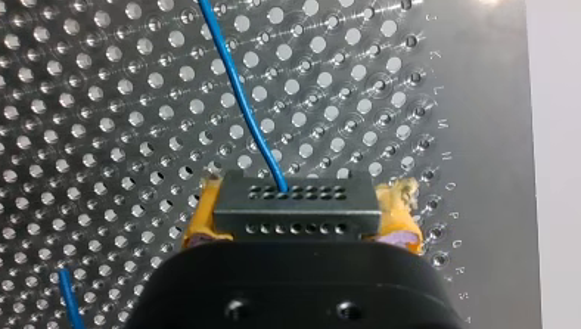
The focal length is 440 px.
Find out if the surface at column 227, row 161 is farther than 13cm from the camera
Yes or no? Yes
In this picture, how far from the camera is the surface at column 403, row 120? Approximately 29.0cm
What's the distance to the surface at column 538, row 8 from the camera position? Approximately 27.2cm
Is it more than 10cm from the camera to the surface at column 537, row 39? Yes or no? Yes
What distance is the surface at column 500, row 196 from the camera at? Approximately 29.9cm
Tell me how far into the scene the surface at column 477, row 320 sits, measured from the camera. Approximately 33.0cm
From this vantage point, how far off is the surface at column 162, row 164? Approximately 29.0cm
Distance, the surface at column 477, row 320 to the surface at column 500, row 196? Approximately 10.1cm
